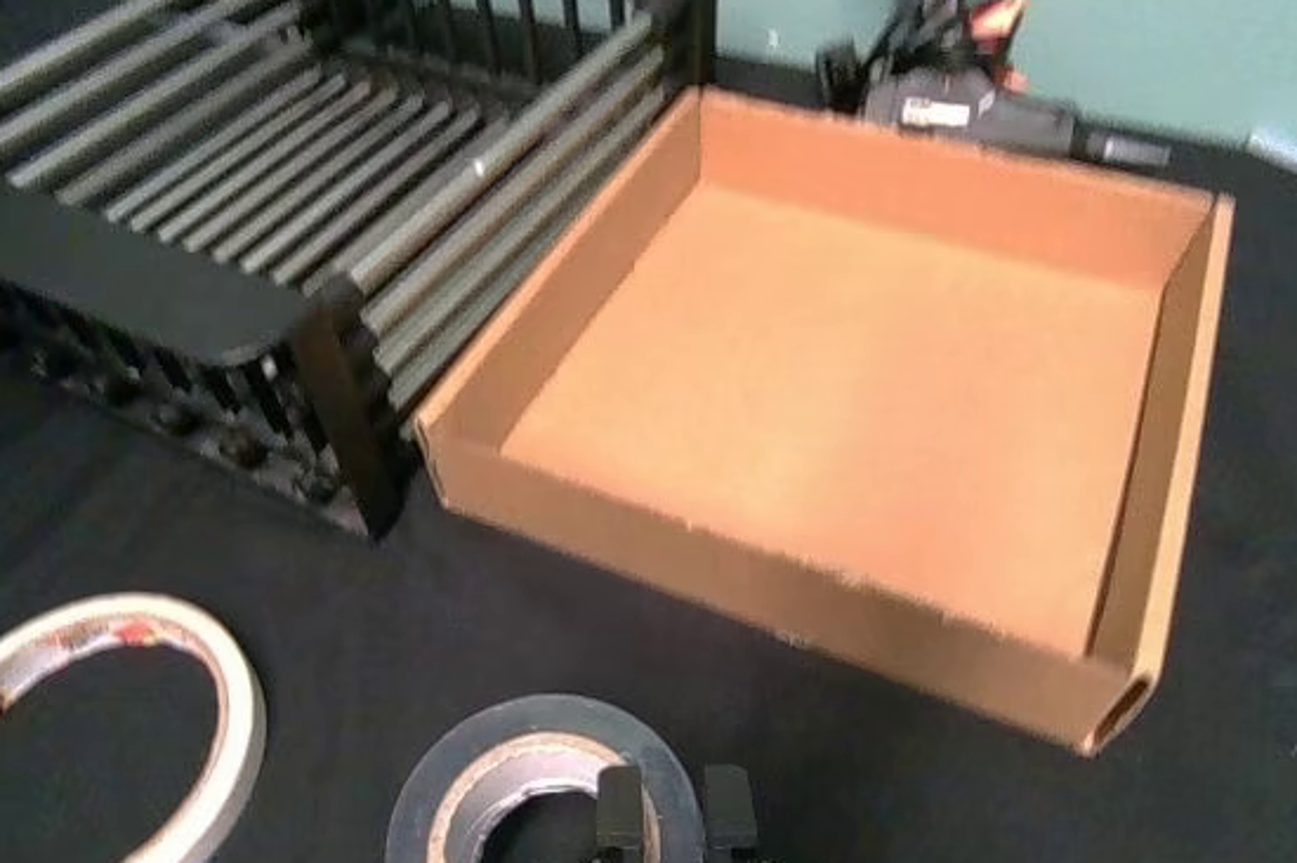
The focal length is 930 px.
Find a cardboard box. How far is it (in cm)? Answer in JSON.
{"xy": [840, 380], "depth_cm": 32.2}
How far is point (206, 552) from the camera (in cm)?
28.9
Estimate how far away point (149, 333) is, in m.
0.220
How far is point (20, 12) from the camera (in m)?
0.562
